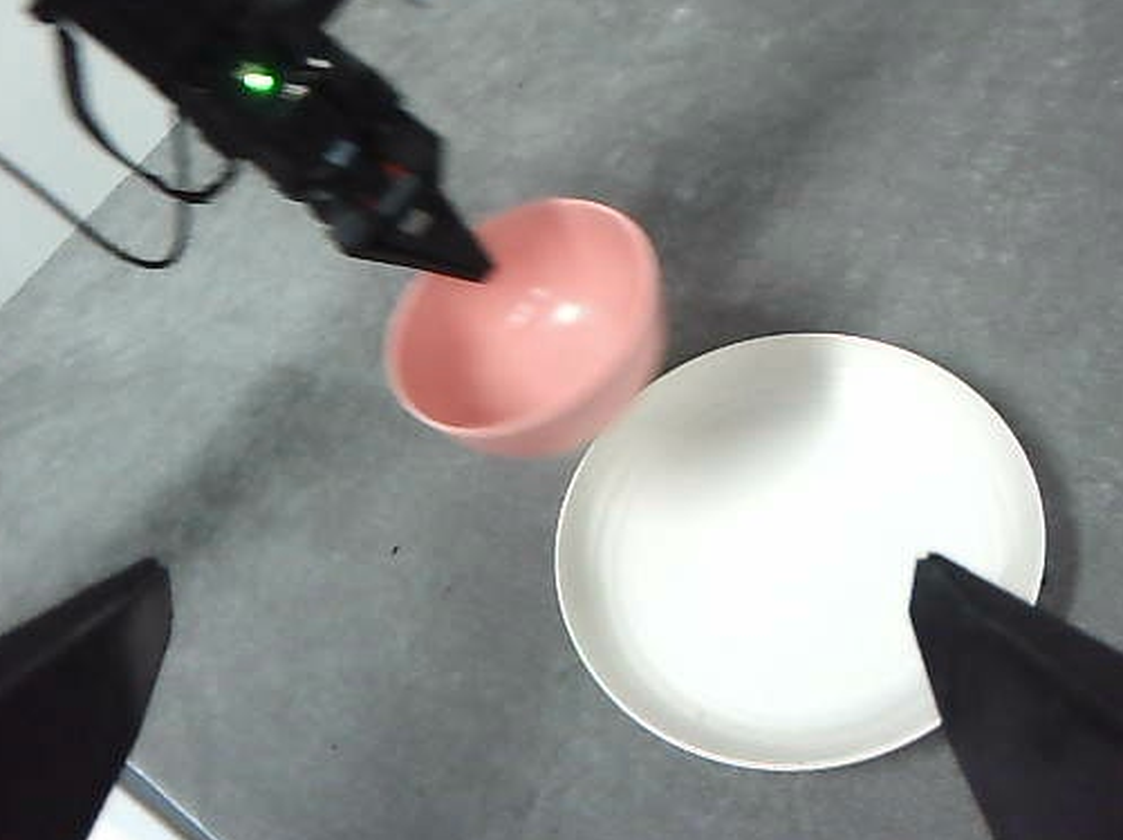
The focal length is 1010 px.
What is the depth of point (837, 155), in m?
0.577
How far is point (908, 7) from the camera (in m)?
0.629
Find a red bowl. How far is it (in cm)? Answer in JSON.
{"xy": [527, 357], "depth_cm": 49.7}
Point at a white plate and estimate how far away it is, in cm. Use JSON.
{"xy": [803, 554], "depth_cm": 43.7}
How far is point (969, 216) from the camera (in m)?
0.516
